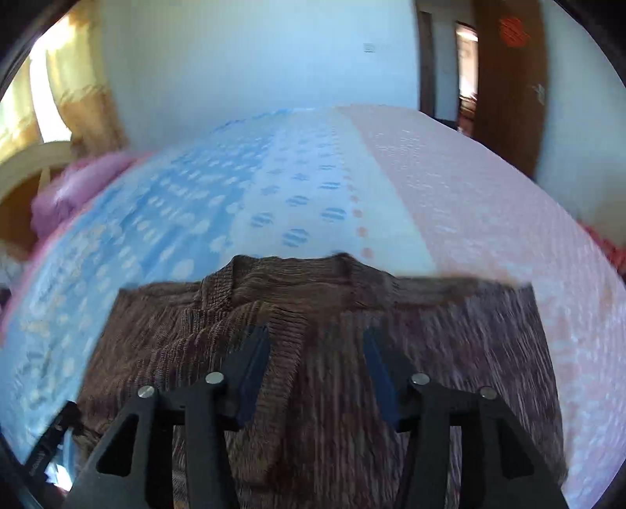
From the look of it, the surface at 260,445 is 11.2 centimeters from the camera.
The surface at 159,230 lies at roughly 32.4 centimeters from the camera.
The surface at 389,357 lies at roughly 8.9 centimeters from the camera.
From the viewpoint of this photo, the surface at 182,421 is 6.0 centimeters away.
From the look of it, the surface at 398,327 is 15.8 centimeters from the camera.
